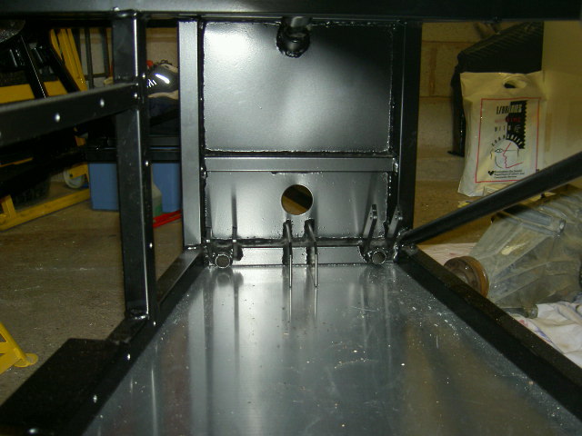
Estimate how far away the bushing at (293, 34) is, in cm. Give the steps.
Endpoints: (293, 16), (293, 57)
Actual size ~ 5.1 cm
Size in the image = 57 - 16 = 41 px
Focal length ~ 660 px
Depth = focal length * actual size / size in the image = 660 * 5.1 / 41 = 82.1 cm
